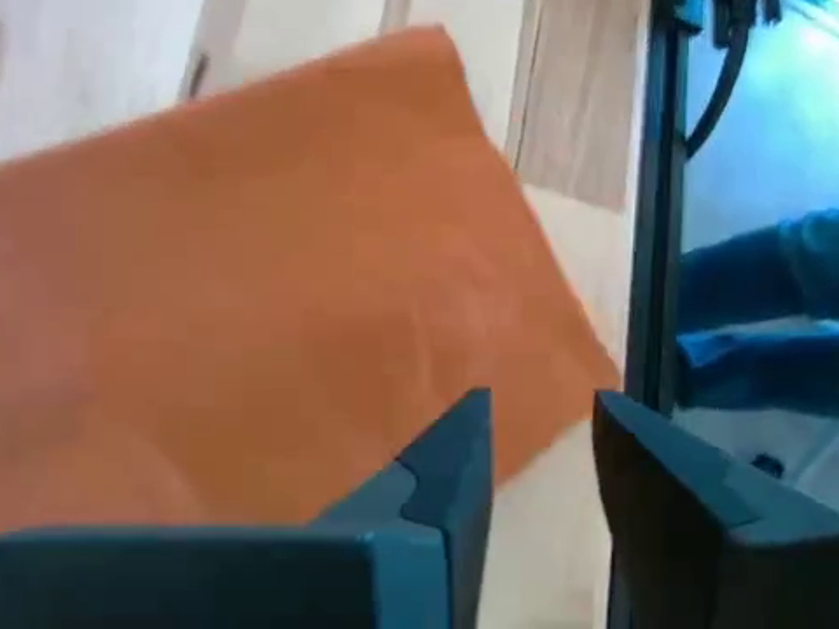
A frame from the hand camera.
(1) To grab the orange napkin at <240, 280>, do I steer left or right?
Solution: left
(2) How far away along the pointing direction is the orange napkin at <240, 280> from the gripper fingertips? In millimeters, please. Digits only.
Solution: 37
